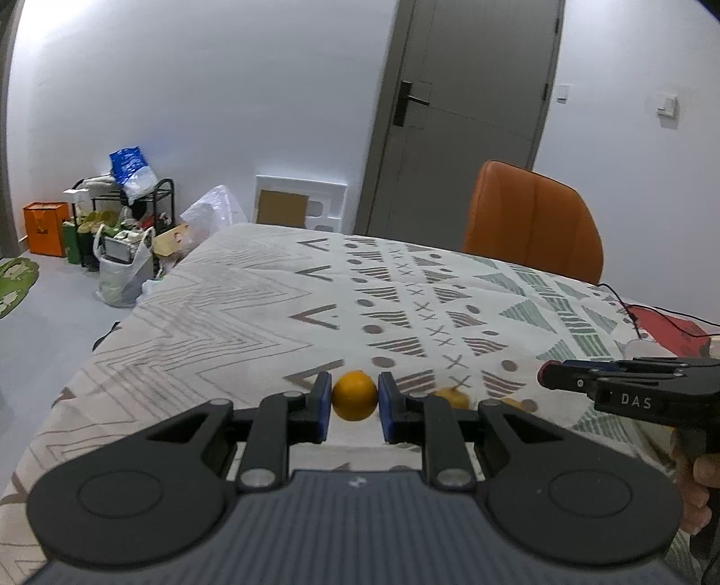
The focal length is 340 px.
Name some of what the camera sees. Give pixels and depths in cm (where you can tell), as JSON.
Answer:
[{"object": "black cable", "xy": [648, 310]}, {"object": "small orange", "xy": [354, 396], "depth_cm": 13.1}, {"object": "patterned tablecloth", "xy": [252, 310], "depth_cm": 29.4}, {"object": "rack", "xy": [168, 191], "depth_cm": 148.1}]

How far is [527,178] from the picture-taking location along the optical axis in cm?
75.2

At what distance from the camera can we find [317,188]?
1586 mm

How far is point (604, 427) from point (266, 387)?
0.294m

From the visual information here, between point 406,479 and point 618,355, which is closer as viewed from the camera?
point 406,479

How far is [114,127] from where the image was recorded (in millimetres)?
1311

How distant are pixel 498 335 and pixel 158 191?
1713mm

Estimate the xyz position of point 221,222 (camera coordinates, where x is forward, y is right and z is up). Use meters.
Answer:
(1.423, -0.624, 0.357)

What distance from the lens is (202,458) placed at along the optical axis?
6.3 cm

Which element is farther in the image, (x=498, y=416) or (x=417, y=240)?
(x=417, y=240)

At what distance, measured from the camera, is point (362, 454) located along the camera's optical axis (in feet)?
0.631

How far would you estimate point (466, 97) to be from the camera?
54.13 inches

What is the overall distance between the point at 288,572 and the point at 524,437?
0.070m

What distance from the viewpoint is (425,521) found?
4.7cm

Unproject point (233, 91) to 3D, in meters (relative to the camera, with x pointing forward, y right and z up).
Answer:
(1.320, -0.603, 1.022)

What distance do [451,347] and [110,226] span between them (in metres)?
1.761

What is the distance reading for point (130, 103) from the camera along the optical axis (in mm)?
1261

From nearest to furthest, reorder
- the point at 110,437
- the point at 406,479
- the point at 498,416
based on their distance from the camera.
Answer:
the point at 406,479
the point at 498,416
the point at 110,437
